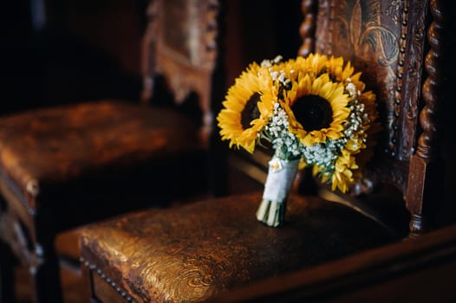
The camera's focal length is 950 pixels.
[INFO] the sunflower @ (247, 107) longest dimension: 0.14m
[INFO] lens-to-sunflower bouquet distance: 1.55m
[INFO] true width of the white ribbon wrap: 0.04m
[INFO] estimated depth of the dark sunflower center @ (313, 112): 1.54m
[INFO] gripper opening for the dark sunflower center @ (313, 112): 0.07m
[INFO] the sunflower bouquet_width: 0.27m
